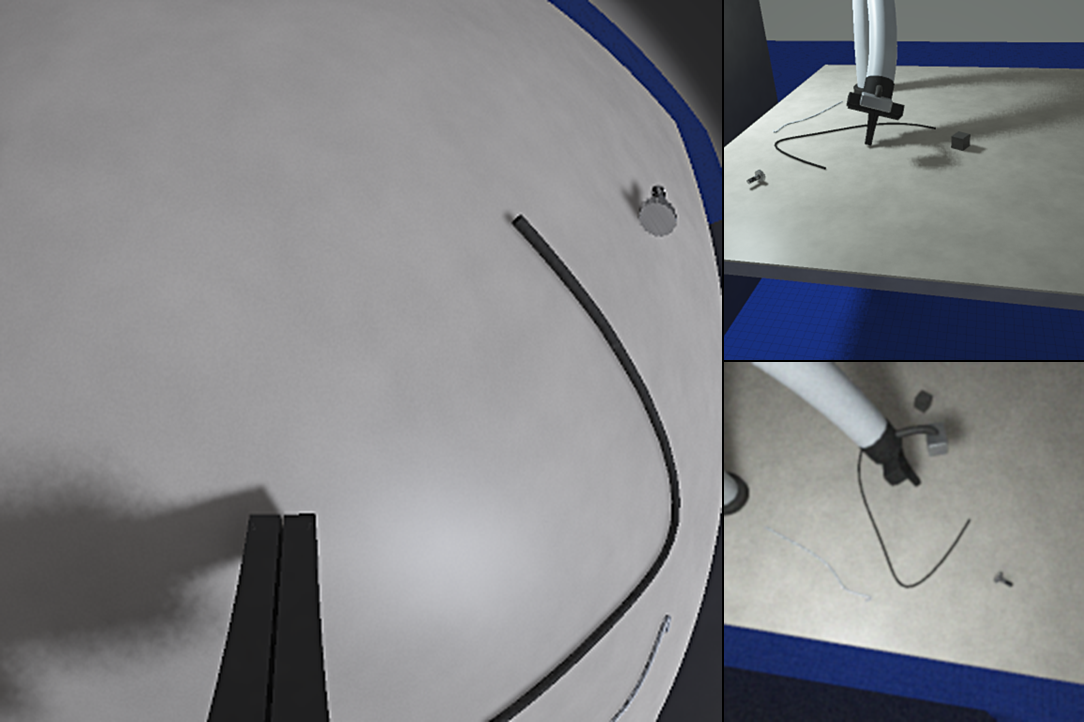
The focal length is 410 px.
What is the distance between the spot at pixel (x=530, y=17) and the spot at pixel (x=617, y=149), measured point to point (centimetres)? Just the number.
11.7

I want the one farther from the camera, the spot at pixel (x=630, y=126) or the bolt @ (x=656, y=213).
spot at pixel (x=630, y=126)

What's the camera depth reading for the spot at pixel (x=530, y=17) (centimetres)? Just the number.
20.3

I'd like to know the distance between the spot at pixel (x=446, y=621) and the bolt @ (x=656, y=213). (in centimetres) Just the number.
22.8

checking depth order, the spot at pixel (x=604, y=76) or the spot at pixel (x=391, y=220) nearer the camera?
spot at pixel (x=391, y=220)

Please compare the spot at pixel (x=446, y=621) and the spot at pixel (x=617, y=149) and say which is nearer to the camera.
spot at pixel (x=446, y=621)

